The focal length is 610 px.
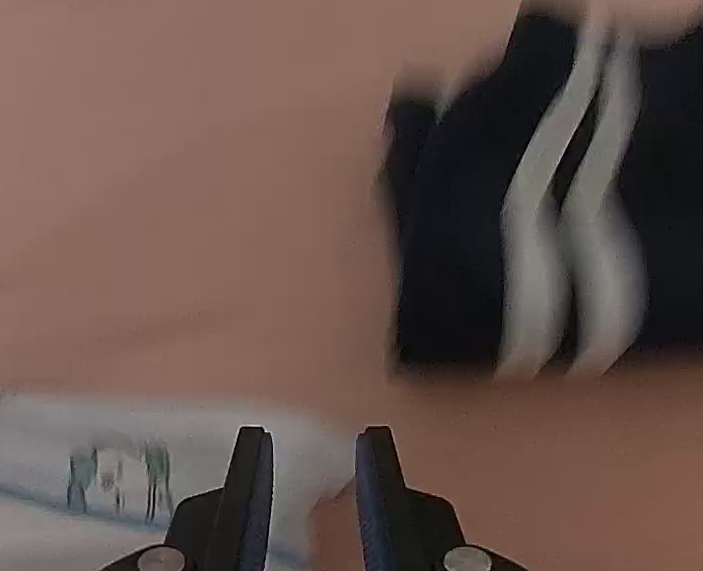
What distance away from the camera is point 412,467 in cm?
14.9

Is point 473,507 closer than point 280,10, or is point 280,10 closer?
point 473,507

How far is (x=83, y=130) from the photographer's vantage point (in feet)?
0.838

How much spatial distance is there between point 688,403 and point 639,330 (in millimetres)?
24

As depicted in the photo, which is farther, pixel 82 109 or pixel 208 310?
pixel 82 109

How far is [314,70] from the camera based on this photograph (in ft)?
0.774

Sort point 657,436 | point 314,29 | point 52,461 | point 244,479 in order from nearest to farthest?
point 244,479
point 657,436
point 52,461
point 314,29

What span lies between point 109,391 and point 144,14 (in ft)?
0.729

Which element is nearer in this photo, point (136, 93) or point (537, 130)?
point (537, 130)

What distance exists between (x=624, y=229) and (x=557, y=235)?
0.020 m

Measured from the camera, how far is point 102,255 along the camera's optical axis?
0.694 feet

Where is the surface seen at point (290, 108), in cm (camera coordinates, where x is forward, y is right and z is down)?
(22.7, -2.3, -6.8)

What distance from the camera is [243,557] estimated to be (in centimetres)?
7.7

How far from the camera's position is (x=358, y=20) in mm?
248

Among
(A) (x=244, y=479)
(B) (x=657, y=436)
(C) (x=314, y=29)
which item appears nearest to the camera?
(A) (x=244, y=479)

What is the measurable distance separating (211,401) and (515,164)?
10.8 cm

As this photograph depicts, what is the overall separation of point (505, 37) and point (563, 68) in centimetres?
6.2

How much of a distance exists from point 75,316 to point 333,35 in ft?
0.510

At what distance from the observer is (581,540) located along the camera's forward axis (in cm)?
12.9

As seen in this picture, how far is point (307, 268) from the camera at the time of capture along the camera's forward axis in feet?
0.612

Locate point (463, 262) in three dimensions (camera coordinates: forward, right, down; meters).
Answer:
(0.148, 0.028, -0.006)

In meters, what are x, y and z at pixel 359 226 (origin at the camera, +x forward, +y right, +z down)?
(0.191, 0.003, -0.018)

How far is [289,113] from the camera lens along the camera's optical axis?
0.226 metres
